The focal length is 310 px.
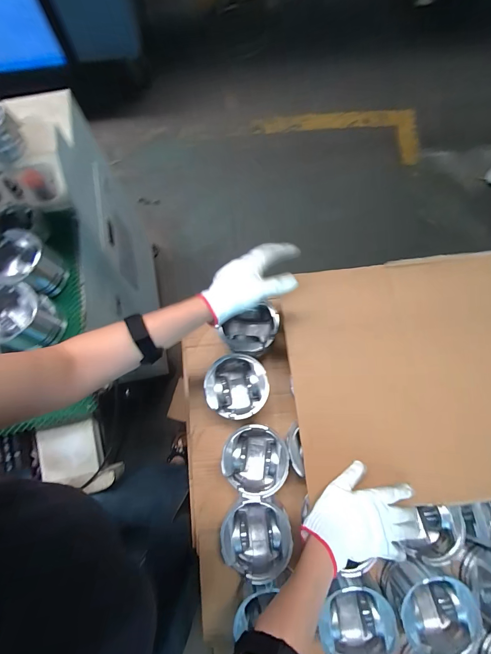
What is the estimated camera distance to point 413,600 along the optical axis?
1.452 feet

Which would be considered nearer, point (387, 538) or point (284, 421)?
point (387, 538)

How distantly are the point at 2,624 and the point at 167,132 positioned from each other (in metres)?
2.03

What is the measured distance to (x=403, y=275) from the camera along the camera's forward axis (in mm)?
561

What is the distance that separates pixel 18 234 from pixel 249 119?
5.439ft

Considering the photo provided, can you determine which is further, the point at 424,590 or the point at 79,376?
the point at 424,590

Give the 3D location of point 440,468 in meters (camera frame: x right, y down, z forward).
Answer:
(0.329, 0.239, 0.517)

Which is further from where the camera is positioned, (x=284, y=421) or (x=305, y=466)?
(x=284, y=421)

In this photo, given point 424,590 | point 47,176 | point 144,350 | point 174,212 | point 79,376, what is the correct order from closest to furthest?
point 79,376
point 144,350
point 424,590
point 47,176
point 174,212

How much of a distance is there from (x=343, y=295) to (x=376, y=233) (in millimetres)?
1393

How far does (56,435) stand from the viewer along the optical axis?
2.068 feet

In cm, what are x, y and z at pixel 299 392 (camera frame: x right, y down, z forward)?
(9.8, 12.0, 55.7)

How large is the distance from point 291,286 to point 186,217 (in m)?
1.36

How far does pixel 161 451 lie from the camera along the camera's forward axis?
1.21 meters

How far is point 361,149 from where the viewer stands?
1709 mm

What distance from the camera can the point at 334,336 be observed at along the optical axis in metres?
0.55

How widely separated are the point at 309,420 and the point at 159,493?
0.48 metres

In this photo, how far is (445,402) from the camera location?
560 millimetres

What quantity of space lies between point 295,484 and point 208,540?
188 millimetres

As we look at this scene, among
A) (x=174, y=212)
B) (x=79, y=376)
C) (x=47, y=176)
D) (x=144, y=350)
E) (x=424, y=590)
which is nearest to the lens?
(x=79, y=376)

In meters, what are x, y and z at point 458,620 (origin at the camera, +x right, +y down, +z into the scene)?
(0.309, 0.428, 0.438)

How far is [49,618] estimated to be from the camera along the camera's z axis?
0.21m

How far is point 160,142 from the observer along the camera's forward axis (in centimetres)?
166.9
